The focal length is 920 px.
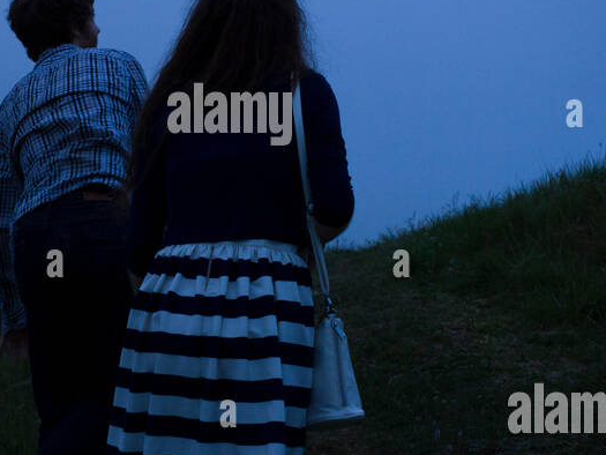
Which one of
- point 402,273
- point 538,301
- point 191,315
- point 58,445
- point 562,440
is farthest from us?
point 402,273

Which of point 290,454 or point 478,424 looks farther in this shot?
point 478,424

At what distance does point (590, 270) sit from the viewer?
23.2 feet

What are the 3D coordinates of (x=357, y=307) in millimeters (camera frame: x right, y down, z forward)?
(476, 716, 8457)

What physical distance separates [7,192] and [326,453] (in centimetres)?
305

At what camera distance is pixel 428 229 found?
10028 mm

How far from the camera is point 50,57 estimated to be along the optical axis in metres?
3.45

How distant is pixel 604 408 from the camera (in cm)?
495

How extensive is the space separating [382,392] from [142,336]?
4.03 metres

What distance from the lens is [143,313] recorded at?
2.59 m

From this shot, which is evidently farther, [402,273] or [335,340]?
[402,273]

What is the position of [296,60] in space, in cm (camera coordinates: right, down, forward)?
(-2, -48, 262)

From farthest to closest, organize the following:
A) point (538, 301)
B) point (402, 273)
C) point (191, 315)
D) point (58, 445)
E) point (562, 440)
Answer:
point (402, 273) > point (538, 301) > point (562, 440) > point (58, 445) > point (191, 315)

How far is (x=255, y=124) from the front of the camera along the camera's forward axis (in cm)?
254

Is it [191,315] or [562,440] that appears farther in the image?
[562,440]

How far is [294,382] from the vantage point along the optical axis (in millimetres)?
2504

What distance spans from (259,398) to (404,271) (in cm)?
669

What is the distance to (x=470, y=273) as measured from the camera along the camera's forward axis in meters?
8.25

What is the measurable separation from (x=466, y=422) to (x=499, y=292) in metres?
2.33

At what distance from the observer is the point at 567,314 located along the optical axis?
667 centimetres

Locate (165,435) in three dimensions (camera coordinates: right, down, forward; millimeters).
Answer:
(-374, 561, 2511)

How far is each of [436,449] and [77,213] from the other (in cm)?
294

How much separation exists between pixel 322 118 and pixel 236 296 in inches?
21.2
